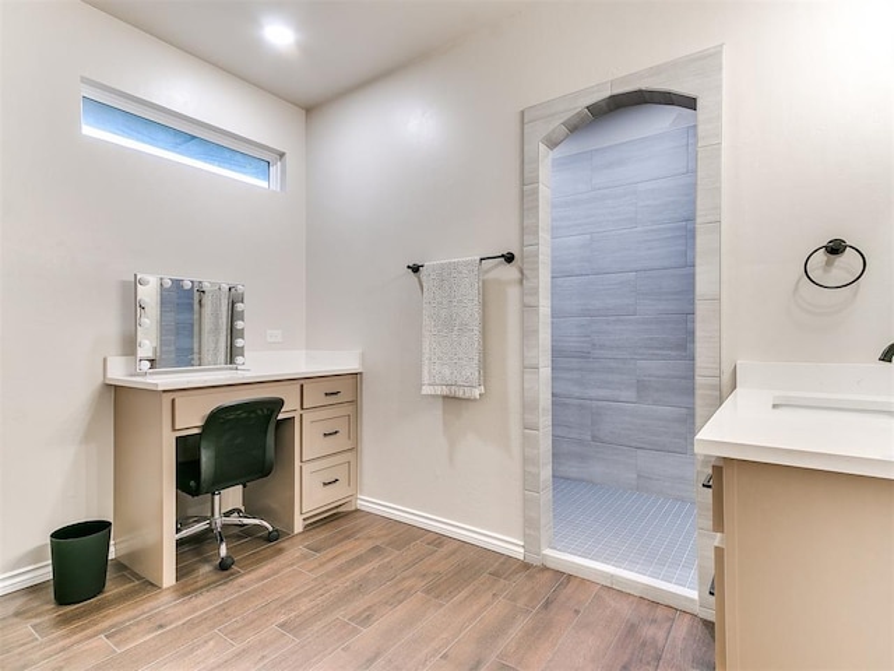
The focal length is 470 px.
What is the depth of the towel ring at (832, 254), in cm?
158.9
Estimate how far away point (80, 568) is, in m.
1.927
